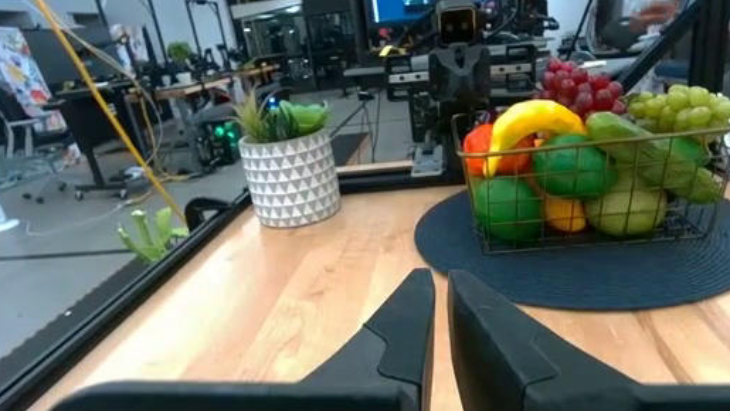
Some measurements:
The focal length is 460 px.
So is the surface at x=499, y=218 further from the camera than 30 centimeters, would you say? Answer: Yes.
Could you figure out which of the surface at x=14, y=379 and the surface at x=129, y=298 is farther away? Use a full sentence. Answer: Between the surface at x=129, y=298 and the surface at x=14, y=379, the one that lies farther from the camera is the surface at x=129, y=298.
Does the camera see the surface at x=172, y=153 from a shorter distance than the surface at x=671, y=231? Answer: No.
